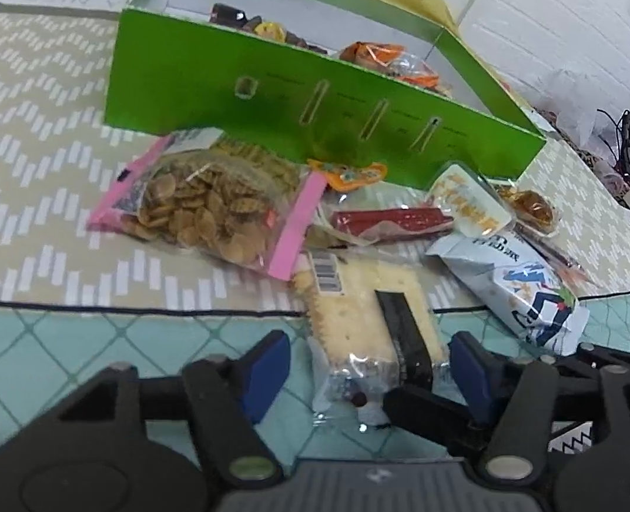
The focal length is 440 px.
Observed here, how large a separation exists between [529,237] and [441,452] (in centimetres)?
15.5

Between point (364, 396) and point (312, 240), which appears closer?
point (364, 396)

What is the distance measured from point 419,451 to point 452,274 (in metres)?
0.11

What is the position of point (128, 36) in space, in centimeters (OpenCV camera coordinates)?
(-9.4, -10.2, 17.7)

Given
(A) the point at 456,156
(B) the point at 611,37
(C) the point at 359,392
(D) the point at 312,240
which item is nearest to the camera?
(C) the point at 359,392

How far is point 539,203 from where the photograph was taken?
28.3cm

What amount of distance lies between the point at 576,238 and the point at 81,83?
408 mm

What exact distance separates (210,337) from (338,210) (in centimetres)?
10.4

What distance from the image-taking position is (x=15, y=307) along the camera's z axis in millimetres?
135

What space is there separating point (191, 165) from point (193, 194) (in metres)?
0.01

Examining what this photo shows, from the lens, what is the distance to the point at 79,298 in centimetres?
14.9

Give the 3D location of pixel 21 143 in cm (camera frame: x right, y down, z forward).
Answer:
(-15.3, -5.3, 18.2)

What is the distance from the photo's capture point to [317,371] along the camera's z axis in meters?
0.16

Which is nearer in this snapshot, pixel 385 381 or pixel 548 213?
pixel 385 381

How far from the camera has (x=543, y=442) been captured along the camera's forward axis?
2.45 inches

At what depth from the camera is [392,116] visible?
9.30 inches

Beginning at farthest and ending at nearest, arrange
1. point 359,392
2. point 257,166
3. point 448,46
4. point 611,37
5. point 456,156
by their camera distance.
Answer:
point 611,37
point 448,46
point 456,156
point 257,166
point 359,392

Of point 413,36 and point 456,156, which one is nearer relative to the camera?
point 456,156

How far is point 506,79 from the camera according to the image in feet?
3.02

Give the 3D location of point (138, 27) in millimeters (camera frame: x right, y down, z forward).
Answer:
(-88, -105, 175)

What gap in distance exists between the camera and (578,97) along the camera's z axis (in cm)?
90.5

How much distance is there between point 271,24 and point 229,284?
0.566ft

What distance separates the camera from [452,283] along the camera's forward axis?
0.24 meters
